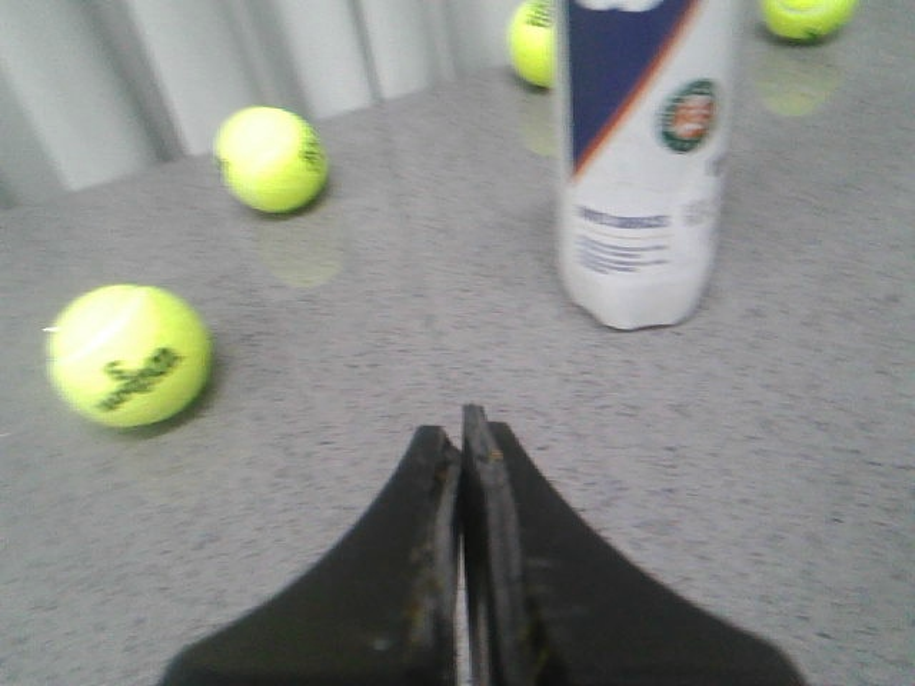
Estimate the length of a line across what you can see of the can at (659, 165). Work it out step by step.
Real size ≈ 6.7 cm
Edges: (561, 165), (724, 165)
Apparent size = 724 − 561 = 163 px
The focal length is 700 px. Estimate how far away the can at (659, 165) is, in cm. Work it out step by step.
Distance = focal length × real size / apparent size = 700 × 6.7 / 163 = 28.8 cm
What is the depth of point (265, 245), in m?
0.456
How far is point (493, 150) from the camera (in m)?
0.506
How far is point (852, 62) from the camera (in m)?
0.528
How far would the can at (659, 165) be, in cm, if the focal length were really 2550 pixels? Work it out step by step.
Distance = focal length × real size / apparent size = 2550 × 6.7 / 163 = 104.8 cm
